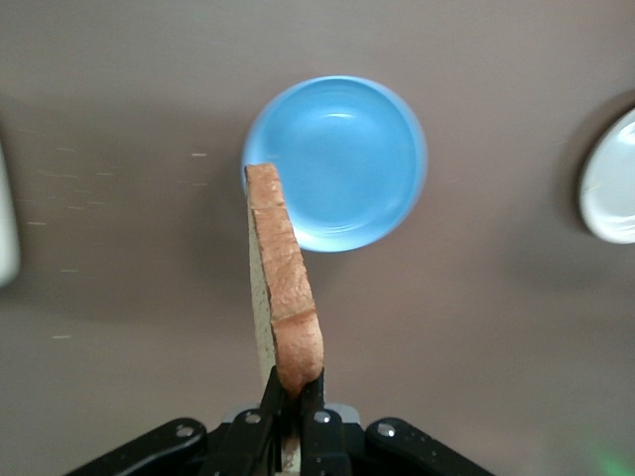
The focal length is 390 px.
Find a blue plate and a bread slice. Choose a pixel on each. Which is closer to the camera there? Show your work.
Blue plate: pixel (342, 139), depth ~ 43.4 cm
Bread slice: pixel (288, 326), depth ~ 14.1 cm
Depths: 14.1 < 43.4
Answer: bread slice
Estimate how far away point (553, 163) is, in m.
0.49
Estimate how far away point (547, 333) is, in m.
0.62
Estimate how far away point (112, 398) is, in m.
0.55
